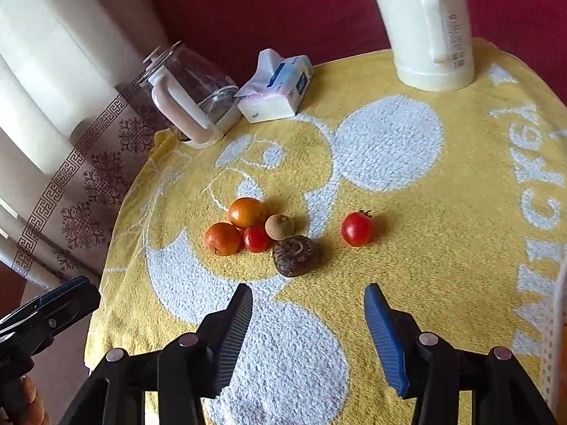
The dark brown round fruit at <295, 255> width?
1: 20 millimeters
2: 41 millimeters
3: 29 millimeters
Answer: 2: 41 millimeters
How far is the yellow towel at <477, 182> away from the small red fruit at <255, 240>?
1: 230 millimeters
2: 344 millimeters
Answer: 1: 230 millimeters
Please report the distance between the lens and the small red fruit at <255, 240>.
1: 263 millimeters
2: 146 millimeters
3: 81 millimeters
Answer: 1: 263 millimeters
